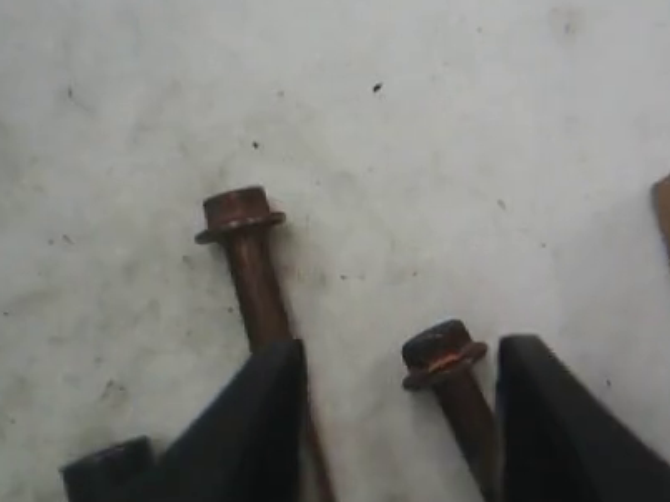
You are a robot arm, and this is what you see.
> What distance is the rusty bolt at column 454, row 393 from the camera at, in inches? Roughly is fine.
It's roughly 7 inches from the lens.
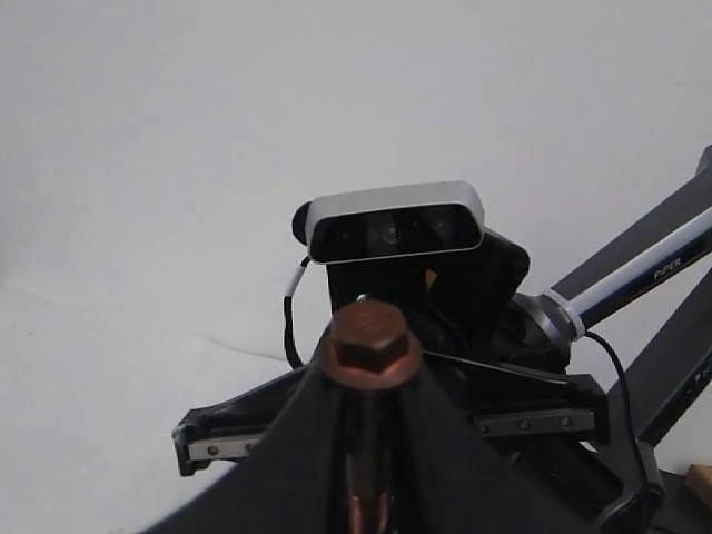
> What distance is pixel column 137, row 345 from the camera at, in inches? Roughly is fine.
It's roughly 25 inches from the lens.
